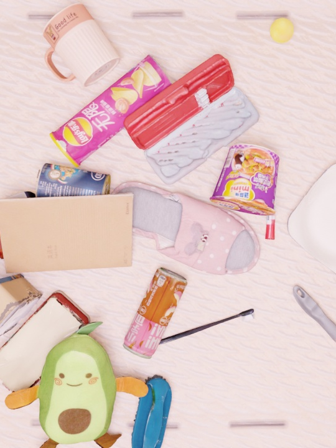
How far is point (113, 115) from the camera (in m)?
0.909
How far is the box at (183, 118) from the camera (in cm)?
93.9
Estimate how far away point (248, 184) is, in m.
0.892
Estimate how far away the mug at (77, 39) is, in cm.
94.1
